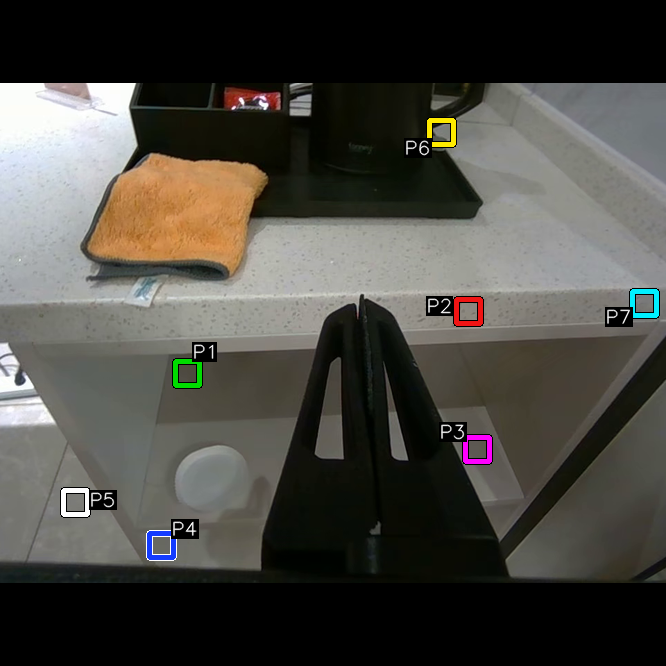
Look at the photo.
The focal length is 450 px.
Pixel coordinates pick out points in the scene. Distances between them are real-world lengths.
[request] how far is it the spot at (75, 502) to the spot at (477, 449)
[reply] 93.5 cm
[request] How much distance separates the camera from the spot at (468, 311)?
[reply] 36.9 cm
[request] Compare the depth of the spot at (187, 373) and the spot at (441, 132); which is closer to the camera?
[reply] The spot at (441, 132)
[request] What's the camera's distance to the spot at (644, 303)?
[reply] 39.3 cm
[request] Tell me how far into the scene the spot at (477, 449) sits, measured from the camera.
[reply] 69.8 cm
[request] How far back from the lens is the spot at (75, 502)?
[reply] 104.9 cm
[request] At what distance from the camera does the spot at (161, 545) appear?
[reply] 61.8 cm
